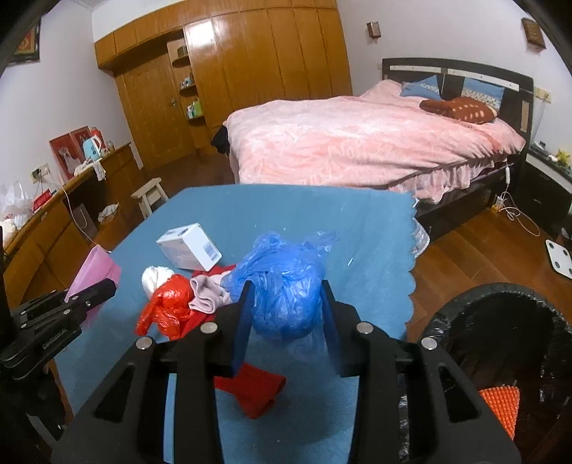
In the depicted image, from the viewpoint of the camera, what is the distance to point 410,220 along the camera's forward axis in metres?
0.314

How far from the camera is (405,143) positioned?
2.070ft

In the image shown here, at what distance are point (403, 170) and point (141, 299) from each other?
769mm

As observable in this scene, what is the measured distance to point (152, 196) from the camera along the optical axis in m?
1.653

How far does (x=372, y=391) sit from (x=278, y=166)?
1.938 feet

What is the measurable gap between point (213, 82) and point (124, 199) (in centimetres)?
192.0

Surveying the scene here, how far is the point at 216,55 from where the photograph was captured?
2048 millimetres

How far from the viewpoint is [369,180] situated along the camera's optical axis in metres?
0.597

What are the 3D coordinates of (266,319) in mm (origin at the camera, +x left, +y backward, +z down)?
(11, -115, 48)

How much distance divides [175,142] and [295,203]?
3458 mm

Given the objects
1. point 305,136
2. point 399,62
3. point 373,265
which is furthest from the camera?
point 399,62

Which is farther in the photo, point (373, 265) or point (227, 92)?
point (227, 92)

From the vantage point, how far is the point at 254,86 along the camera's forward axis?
2.472 meters

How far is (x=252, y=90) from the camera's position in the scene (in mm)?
2499

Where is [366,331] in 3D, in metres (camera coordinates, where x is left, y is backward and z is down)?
(-0.030, -0.073, 0.037)

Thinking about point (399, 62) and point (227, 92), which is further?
point (227, 92)

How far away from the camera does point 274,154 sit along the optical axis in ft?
2.009
